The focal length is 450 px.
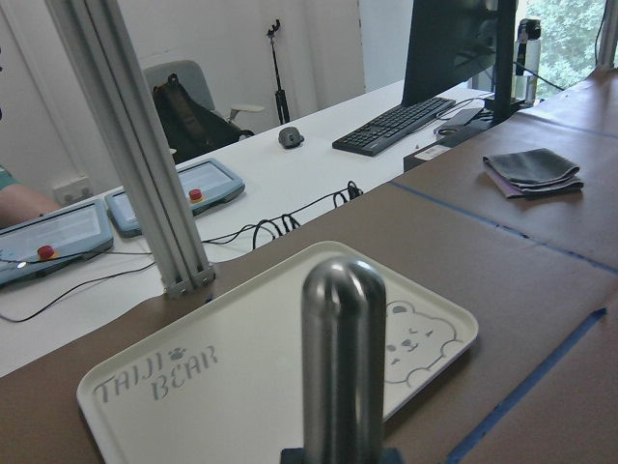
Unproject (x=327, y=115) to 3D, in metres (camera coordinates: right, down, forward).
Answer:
(0.061, -0.395, 1.491)

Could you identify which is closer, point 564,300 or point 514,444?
point 514,444

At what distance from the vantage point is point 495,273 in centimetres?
56.6

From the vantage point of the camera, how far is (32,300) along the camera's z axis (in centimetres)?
81.9

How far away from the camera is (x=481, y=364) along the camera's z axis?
1.484 ft

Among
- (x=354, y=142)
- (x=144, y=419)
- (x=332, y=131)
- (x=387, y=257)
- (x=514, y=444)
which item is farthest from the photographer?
(x=332, y=131)

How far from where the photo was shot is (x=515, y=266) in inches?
22.52

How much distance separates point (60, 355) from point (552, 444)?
53.7 cm

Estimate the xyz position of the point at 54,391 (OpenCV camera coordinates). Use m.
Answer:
(-0.285, 0.175, 0.501)

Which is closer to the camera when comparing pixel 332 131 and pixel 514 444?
pixel 514 444

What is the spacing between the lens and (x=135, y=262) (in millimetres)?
878

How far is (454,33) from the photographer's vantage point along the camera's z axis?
1023mm

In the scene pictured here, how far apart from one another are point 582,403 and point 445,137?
75.7 centimetres

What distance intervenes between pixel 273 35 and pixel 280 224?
2.17 m

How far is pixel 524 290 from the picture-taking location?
53.3 cm

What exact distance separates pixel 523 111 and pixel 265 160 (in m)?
0.65

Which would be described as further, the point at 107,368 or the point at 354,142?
the point at 354,142

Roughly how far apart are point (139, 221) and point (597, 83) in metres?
1.13

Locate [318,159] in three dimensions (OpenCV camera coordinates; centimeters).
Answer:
(2.3, -19.8, 119.1)

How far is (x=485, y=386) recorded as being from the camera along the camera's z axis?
1.415 ft

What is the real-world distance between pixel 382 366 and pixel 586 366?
422 mm

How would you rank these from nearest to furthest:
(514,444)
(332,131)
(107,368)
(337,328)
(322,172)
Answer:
(337,328) < (514,444) < (107,368) < (322,172) < (332,131)

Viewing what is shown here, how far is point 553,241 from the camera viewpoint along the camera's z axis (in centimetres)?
60.5
